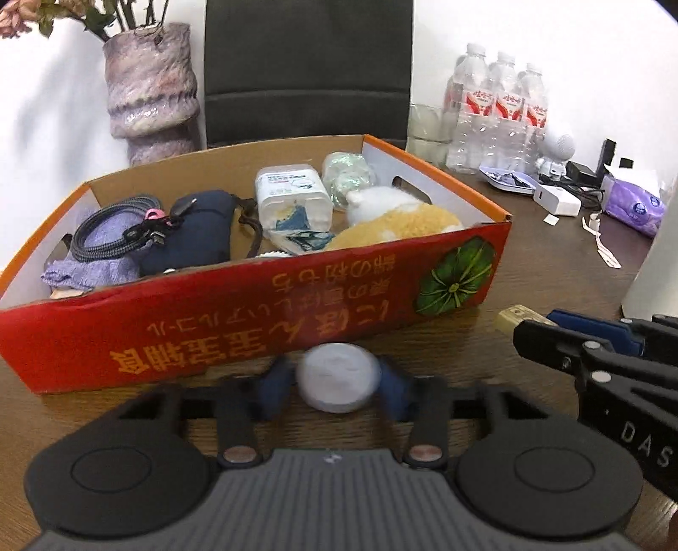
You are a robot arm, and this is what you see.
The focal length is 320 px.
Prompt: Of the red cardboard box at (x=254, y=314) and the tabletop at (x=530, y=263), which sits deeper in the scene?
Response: The tabletop is further away.

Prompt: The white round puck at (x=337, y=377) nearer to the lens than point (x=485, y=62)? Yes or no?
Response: yes

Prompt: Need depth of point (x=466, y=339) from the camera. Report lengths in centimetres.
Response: About 18.4 cm.

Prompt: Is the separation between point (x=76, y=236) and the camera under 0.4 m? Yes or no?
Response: yes

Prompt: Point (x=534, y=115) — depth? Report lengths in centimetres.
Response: Looks like 39.6 cm.

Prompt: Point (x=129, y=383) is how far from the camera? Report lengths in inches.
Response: 5.6 in from the camera.

